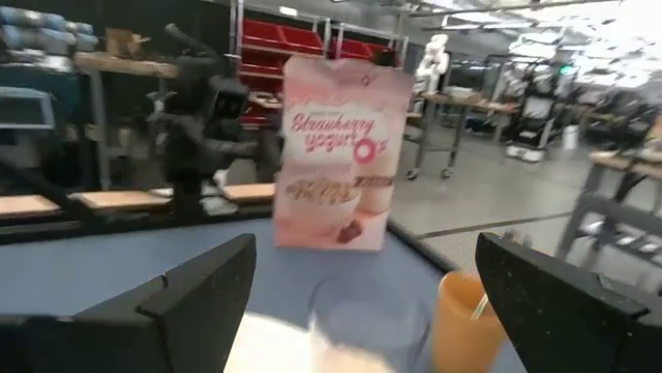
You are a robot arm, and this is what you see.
<question>Can you confirm the cup seen at (468, 340) lies to the right of the end effector?
[a] Yes
[b] No</question>
<answer>a</answer>
<question>how far till the fingertips are even with the cup seen at (468, 340)
[a] 6.2 inches
[b] 12.4 inches</question>
<answer>a</answer>
